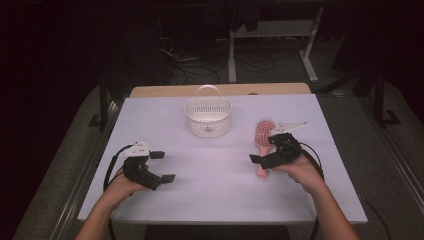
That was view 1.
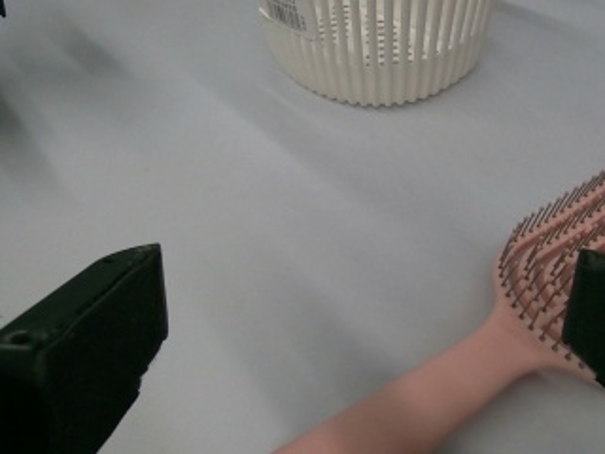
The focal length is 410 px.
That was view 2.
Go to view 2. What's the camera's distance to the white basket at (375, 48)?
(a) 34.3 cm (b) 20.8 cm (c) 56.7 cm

(b) 20.8 cm

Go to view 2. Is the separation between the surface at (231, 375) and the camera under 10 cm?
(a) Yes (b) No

(b) No

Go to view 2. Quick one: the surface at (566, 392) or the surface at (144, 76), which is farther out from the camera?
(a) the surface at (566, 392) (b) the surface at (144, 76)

(b) the surface at (144, 76)

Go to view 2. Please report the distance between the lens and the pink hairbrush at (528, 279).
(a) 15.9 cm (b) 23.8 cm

(a) 15.9 cm

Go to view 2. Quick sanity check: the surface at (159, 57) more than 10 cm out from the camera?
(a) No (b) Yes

(b) Yes

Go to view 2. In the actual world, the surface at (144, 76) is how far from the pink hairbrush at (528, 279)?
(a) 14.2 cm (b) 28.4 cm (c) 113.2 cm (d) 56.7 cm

(b) 28.4 cm

